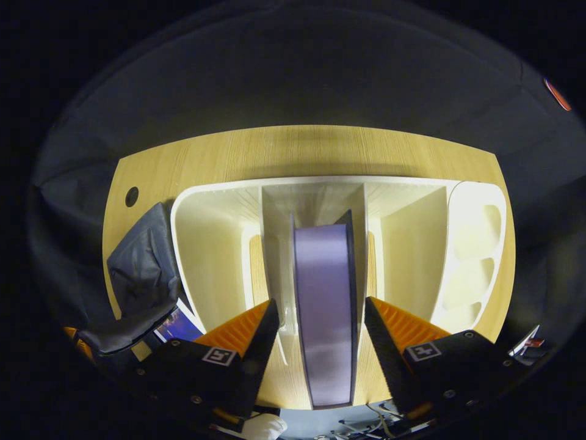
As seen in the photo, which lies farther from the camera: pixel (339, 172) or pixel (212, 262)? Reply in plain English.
I'd go with pixel (339, 172).

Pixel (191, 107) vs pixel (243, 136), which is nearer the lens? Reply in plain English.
I'd say pixel (191, 107).

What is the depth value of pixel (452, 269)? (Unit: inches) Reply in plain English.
5.7 inches.

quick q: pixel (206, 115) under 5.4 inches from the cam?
no

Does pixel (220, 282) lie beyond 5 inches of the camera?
yes

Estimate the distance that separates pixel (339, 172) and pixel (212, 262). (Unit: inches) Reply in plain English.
I'd say 10.9 inches.

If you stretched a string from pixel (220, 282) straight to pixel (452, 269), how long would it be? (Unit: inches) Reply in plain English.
My estimate is 10.9 inches.

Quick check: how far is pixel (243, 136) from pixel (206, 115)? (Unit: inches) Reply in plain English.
About 4.2 inches.

